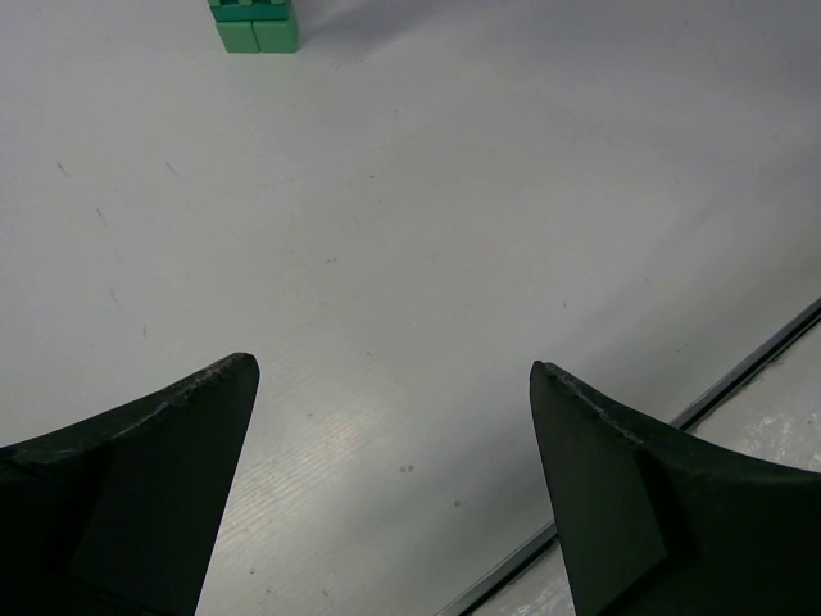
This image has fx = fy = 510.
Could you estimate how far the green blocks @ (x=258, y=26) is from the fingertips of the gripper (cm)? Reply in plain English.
The green blocks @ (x=258, y=26) is 37.4 centimetres away.
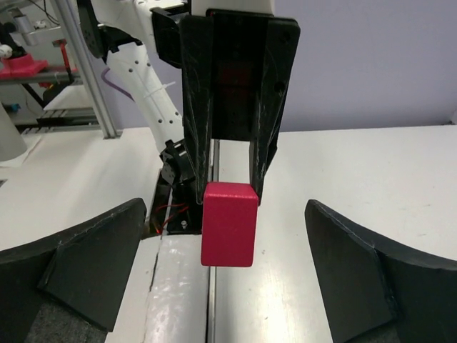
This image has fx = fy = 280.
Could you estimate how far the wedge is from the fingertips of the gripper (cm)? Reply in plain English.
The wedge is 7.1 centimetres away.
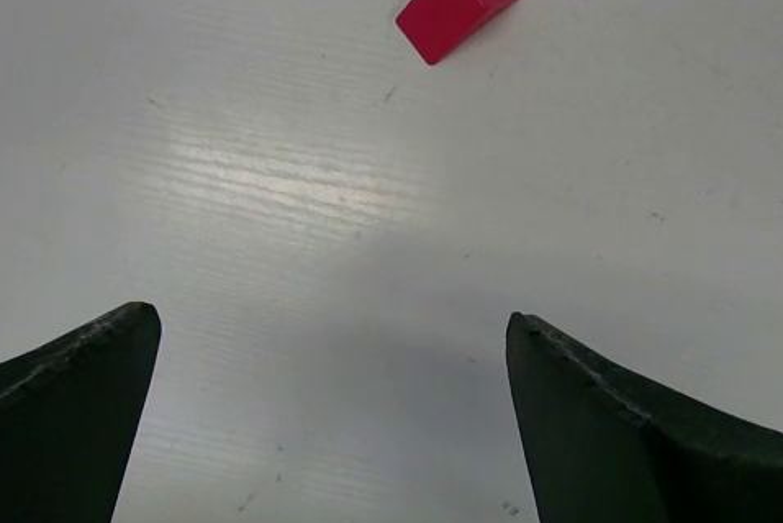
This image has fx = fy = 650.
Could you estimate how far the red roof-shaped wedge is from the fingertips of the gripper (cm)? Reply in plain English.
The red roof-shaped wedge is 19.5 centimetres away.
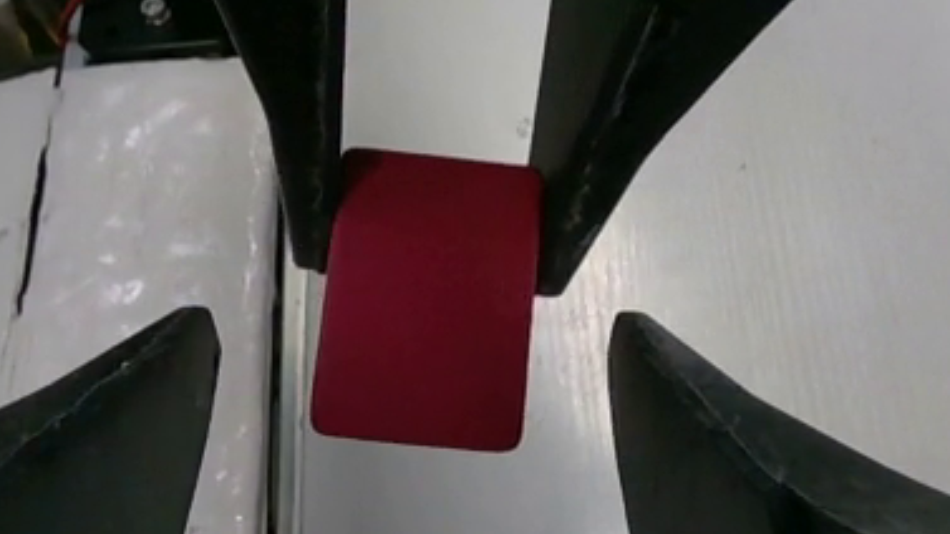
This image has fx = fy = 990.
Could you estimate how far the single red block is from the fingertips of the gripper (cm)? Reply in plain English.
The single red block is 1.3 centimetres away.
